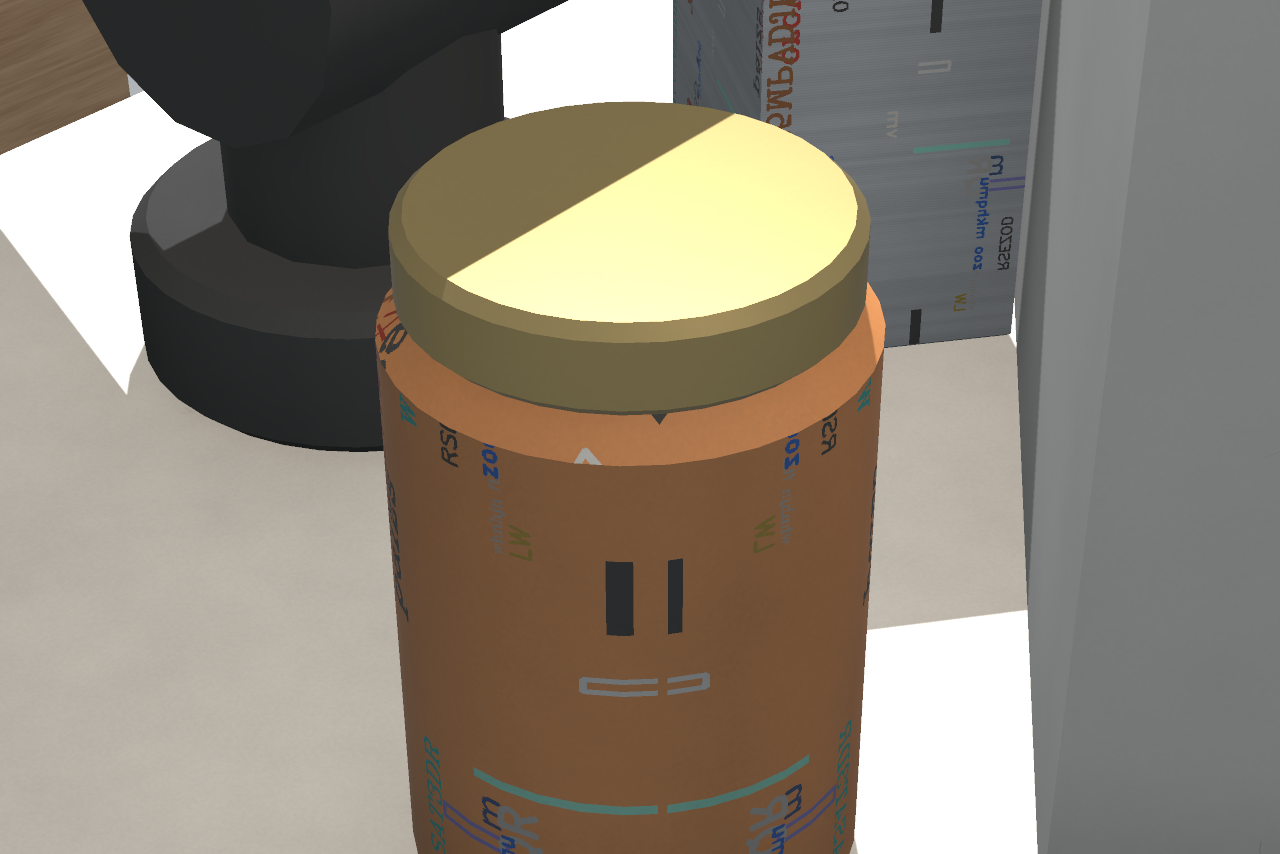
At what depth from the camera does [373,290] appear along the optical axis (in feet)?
1.675

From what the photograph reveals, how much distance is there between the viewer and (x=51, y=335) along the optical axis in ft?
1.846

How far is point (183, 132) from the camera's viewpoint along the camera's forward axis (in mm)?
647

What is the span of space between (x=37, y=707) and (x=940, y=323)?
22.0 cm

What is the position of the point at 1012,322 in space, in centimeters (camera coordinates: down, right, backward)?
(-2.4, 8.6, -56.5)

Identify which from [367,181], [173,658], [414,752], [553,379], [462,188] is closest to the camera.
[553,379]

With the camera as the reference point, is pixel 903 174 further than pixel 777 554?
Yes

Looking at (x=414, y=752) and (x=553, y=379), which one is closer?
(x=553, y=379)

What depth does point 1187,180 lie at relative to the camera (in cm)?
33.0

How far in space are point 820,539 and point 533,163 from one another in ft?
0.232

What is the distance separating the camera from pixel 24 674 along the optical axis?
18.18 inches

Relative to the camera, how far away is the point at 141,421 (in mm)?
533

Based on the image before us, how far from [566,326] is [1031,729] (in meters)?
0.160

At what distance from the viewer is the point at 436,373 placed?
347 mm

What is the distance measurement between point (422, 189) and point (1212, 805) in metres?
0.160

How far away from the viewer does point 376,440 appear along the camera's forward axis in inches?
20.34

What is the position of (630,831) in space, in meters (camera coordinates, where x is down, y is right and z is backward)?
(0.062, -0.001, -0.373)
